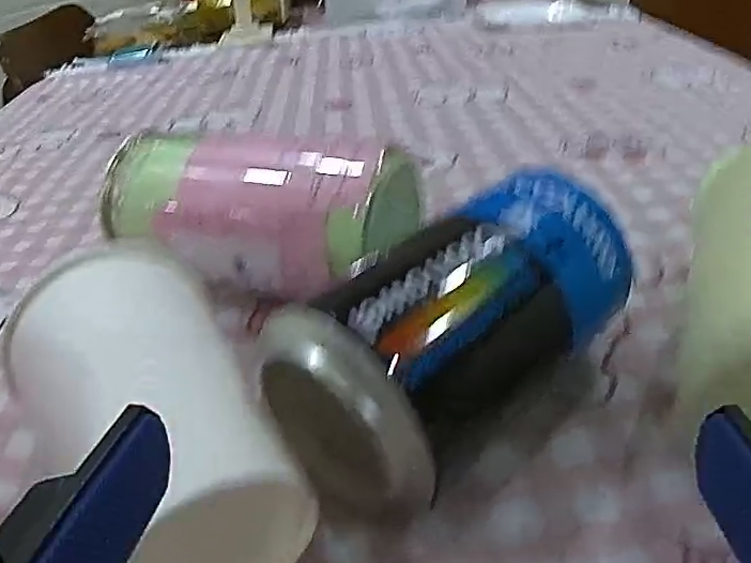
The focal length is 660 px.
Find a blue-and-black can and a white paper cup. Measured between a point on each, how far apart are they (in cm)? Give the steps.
Blue-and-black can: at (418, 348), depth ≈ 15.4 cm
White paper cup: at (115, 329), depth ≈ 15.7 cm
Gap across the image ≈ 7.9 cm
Depth gap = 15.7 − 15.4 = 0.3 cm
Total distance = √(gap across the image² + depth gap²) = √(7.9² + 0.3²) = 7.9 cm
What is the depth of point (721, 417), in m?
0.102
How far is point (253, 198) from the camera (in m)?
0.247
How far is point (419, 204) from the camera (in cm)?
28.1
